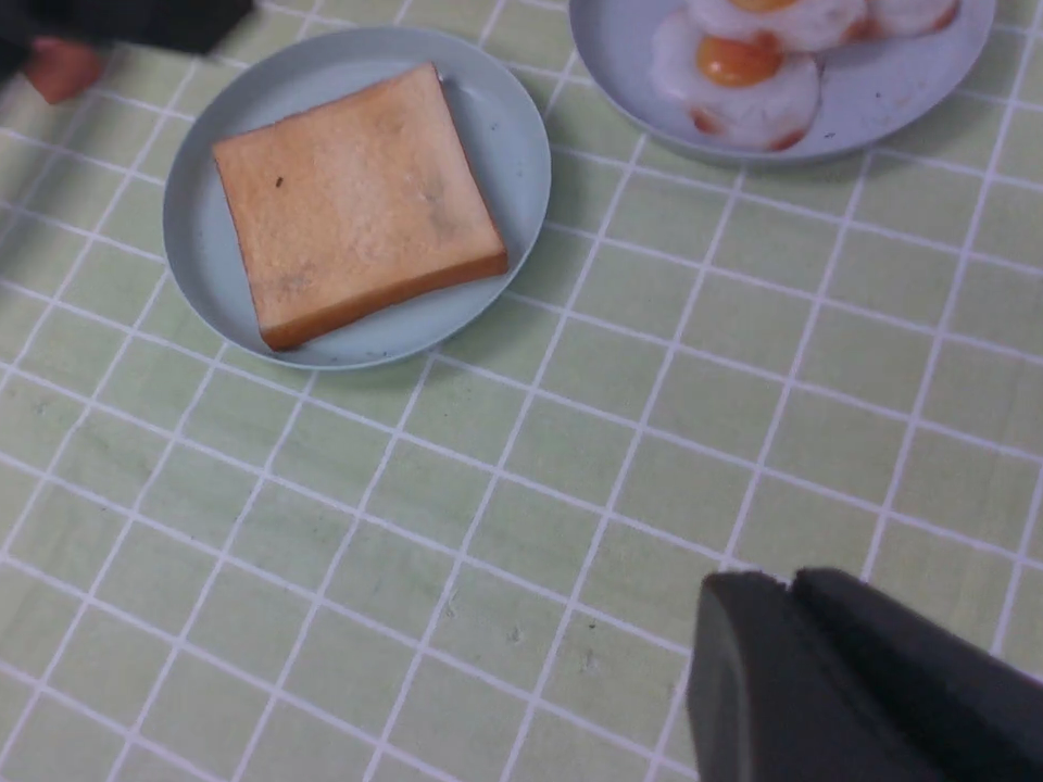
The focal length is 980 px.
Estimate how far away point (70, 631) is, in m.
0.43
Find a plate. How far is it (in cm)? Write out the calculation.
Pixel: (344, 61)
Endpoints: (164, 198), (548, 198)
Size in the image = 548 − 164 = 384 px
Real size ≈ 18.5 cm
Depth = focal length × real size / size in the image = 980 × 18.5 / 384 = 47.2 cm
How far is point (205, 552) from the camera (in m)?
0.43
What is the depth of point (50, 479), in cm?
45.8
